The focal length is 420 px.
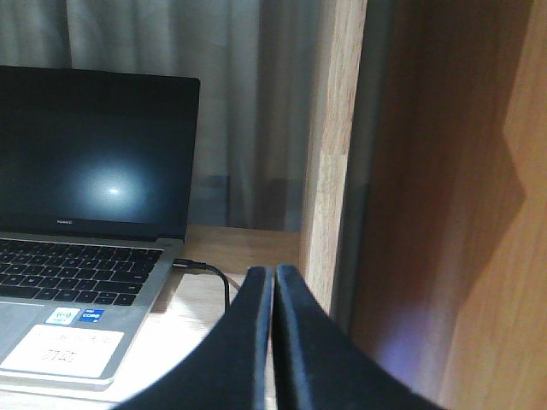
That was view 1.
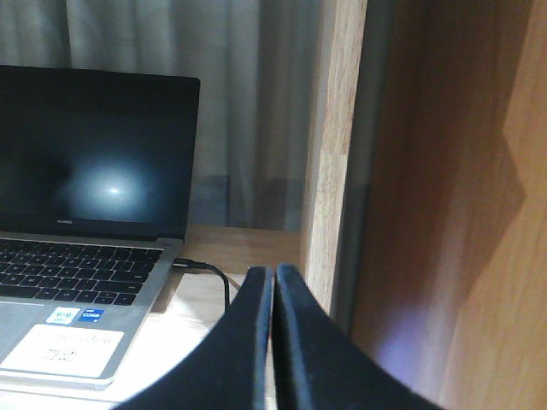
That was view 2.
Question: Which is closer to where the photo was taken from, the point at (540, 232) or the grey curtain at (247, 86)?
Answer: the point at (540, 232)

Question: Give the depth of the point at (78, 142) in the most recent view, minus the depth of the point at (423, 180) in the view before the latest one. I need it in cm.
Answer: 7.7 centimetres

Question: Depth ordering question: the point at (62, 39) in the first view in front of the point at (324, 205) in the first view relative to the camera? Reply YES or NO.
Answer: NO

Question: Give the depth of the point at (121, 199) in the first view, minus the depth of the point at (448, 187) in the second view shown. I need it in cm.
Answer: 14.9 centimetres

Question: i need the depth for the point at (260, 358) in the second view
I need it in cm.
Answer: about 7.3 centimetres

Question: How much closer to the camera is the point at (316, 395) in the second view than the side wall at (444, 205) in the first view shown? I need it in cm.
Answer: 35.4 centimetres

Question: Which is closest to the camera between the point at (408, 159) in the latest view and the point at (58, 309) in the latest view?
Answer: the point at (58, 309) in the latest view

